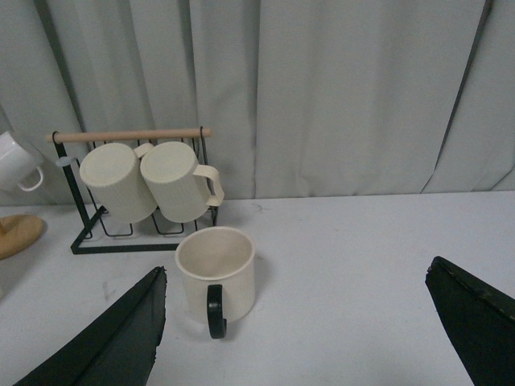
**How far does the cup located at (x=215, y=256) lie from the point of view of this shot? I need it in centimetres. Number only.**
43.7

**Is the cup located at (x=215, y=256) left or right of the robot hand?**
left

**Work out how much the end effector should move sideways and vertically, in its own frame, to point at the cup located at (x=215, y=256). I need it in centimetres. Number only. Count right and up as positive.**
-6.7, -22.0

